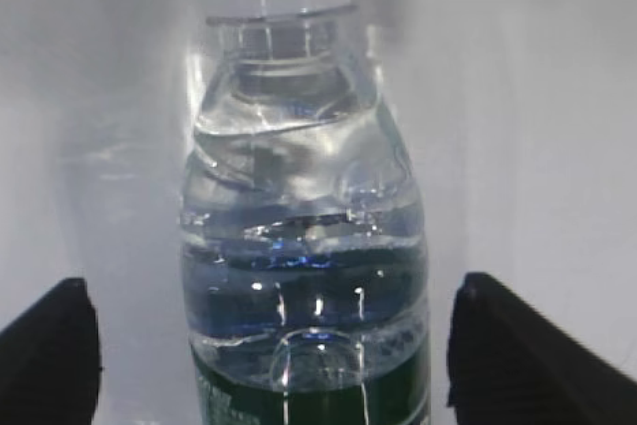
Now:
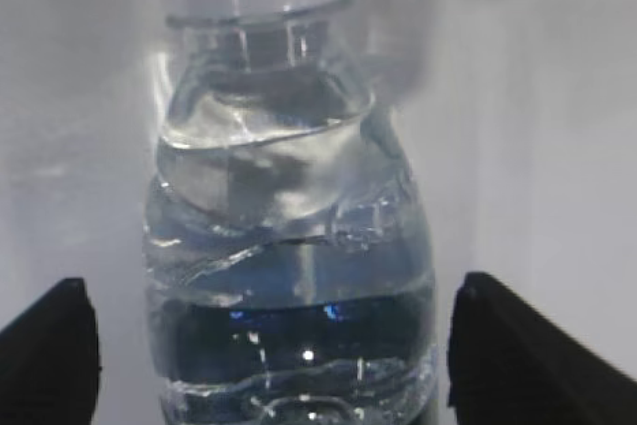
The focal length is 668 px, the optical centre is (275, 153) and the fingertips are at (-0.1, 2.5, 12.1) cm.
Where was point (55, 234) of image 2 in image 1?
[99, 212]
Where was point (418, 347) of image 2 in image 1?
[411, 296]
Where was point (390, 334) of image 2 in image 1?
[388, 283]
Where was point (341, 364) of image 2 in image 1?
[346, 306]
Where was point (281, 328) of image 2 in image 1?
[296, 277]
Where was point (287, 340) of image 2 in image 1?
[301, 289]
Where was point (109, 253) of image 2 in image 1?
[146, 231]
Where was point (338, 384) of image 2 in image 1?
[343, 323]
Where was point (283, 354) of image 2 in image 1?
[297, 302]
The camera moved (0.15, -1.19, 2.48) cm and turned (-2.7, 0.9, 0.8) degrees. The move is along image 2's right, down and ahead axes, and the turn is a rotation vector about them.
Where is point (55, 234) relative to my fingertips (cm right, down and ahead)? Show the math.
In image 1: (99, 212)
Lens distortion: small
With the camera's turn undone = (99, 212) rotated by (2.7, -0.9, -0.8) degrees = (89, 183)
Parallax in y = 183 - 234 = -51 px
Pixels from centre = 183 - 153 = 30 px
Depth = (focal length * move down - pixels from centre * move ahead) / parallax = (668 * (-1.19) - 30 * 2.48) / (-51) = (-794.92 - 74.4) / (-51) = -869.32 / (-51) = 17.0 cm
Right of the camera = (x - centre x) * depth / focal length = (55 - 275) * 17.0 / 668 = -5.6 cm
Down from the camera = (y - centre y) * depth / focal length = (234 - 153) * 17.0 / 668 = 2.1 cm
Offset = (right, down, depth) - fingertips = (-5.6, 2.1, 17.0) - (-0.1, 2.5, 12.1) = (-5.5, -0.4, 4.9) cm
If I closed now, would that point be between the fingertips? no
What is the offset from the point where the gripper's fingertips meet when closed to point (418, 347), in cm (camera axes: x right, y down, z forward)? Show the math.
In image 1: (411, 296)
Lens distortion: small
With the camera's turn undone = (411, 296) rotated by (2.7, -0.9, -0.8) degrees = (401, 261)
Parallax in y = 261 - 347 = -86 px
Pixels from centre = 261 - 153 = 108 px
Depth = (focal length * move down - pixels from centre * move ahead) / parallax = (668 * (-1.19) - 108 * 2.48) / (-86) = (-794.92 - 267.84) / (-86) = -1062.76 / (-86) = 12.4 cm
Right of the camera = (x - centre x) * depth / focal length = (418 - 275) * 12.4 / 668 = 2.7 cm
Down from the camera = (y - centre y) * depth / focal length = (347 - 153) * 12.4 / 668 = 3.6 cm
Offset = (right, down, depth) - fingertips = (2.7, 3.6, 12.4) - (-0.1, 2.5, 12.1) = (2.8, 1.1, 0.3) cm
If I closed now, would that point be between the fingertips? maybe
